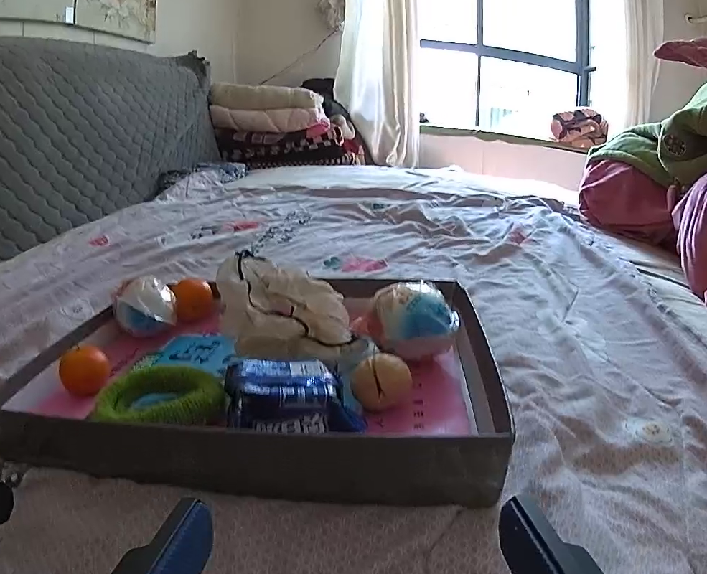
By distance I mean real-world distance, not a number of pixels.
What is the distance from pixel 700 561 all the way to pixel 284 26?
3088 millimetres

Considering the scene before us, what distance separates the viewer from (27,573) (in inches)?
4.85

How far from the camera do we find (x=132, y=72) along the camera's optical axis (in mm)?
1241

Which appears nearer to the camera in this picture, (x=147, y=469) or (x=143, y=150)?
(x=147, y=469)

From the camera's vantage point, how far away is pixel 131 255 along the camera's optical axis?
0.552m

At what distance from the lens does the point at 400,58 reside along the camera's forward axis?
8.107ft

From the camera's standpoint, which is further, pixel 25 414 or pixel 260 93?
pixel 260 93

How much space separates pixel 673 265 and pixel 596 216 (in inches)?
9.90

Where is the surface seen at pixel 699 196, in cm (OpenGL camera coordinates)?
(52.9, 17.7, -52.5)

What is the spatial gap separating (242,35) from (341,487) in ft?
10.094

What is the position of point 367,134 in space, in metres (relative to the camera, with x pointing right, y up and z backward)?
(0.082, 0.931, -2.563)

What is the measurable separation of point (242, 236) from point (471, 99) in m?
3.192

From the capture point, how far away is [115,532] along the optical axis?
5.91 inches

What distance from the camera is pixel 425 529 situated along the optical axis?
0.504 feet

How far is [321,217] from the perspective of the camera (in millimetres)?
743

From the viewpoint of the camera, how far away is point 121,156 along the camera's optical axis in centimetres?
116.7

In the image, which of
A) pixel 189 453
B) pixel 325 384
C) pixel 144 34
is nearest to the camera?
pixel 189 453

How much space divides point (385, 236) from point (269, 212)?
0.250 metres

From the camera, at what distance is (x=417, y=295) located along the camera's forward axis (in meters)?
0.271

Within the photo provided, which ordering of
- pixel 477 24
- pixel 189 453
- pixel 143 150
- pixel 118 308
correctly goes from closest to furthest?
pixel 189 453
pixel 118 308
pixel 143 150
pixel 477 24

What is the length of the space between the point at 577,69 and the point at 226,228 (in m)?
3.538

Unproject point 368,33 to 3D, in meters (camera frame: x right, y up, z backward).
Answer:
(0.085, 1.609, -2.432)

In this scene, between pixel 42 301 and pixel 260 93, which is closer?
pixel 42 301
